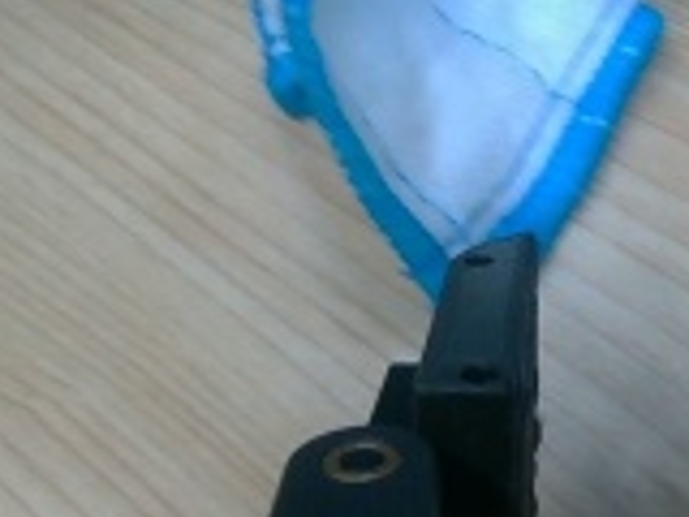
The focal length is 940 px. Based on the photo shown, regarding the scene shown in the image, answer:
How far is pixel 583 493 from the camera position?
12.0 cm

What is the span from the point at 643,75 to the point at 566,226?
0.035 metres

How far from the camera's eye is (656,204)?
0.142m

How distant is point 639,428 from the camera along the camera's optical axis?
123 millimetres

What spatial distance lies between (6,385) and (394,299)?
2.16 inches

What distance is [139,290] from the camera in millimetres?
148

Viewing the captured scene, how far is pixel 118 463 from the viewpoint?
0.133m

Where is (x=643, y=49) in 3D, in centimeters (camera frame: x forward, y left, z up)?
(15.2, -5.0, 3.5)

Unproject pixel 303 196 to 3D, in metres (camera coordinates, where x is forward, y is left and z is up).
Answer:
(0.153, 0.006, 0.010)

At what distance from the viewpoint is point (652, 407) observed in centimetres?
12.4

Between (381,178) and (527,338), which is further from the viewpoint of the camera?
(381,178)

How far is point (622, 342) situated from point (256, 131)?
0.070m

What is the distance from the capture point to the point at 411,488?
0.068 m

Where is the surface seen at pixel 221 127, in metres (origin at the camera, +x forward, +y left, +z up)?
(0.163, 0.019, 0.022)

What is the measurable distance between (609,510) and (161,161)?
0.090m

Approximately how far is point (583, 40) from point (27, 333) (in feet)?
0.317

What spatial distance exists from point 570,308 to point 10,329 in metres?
0.081

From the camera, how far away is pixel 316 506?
0.222 feet

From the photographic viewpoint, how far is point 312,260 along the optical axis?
0.478 ft
